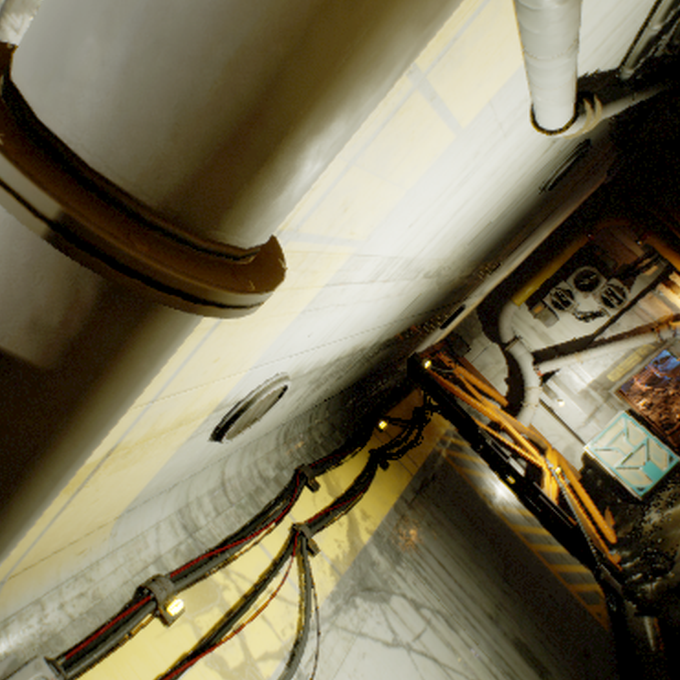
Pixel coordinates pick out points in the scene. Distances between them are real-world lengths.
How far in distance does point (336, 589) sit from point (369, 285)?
3641 mm

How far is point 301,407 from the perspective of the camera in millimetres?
7517

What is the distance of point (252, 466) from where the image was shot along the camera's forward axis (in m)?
6.92

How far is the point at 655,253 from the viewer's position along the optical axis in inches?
672

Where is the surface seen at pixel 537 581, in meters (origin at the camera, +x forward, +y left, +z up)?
(10.38, -3.40, -4.16)

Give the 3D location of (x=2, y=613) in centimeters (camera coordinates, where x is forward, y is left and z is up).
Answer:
(382, 221, -178)

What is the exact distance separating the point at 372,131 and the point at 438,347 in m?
15.7

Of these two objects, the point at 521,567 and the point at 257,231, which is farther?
the point at 521,567

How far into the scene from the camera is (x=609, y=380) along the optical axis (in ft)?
58.7

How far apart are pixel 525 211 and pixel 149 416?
7.03 metres

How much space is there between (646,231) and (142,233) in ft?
59.6

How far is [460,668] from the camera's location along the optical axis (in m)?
7.09

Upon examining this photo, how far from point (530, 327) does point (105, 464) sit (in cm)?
1680

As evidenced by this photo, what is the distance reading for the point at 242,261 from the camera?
1.03 m

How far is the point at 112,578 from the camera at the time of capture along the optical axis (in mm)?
4697

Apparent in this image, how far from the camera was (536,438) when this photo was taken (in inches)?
715

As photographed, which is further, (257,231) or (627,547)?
(627,547)

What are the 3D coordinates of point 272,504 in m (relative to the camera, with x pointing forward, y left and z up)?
(6.64, 0.77, -1.85)

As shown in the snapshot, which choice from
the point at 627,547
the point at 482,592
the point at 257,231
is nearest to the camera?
the point at 257,231

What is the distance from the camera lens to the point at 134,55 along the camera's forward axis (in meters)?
0.74

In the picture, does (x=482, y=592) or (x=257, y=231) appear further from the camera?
(x=482, y=592)

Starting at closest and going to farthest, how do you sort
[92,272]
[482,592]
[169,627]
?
[92,272], [169,627], [482,592]

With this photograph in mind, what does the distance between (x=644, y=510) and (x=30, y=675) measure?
16380 mm
